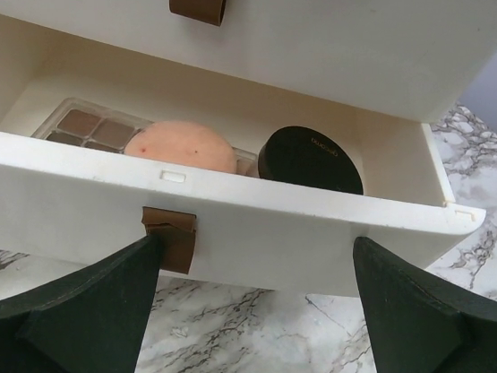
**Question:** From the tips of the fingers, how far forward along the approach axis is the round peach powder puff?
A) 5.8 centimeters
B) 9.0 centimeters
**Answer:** A

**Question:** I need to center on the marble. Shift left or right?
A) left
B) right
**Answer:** A

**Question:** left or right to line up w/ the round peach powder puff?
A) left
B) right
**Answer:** A

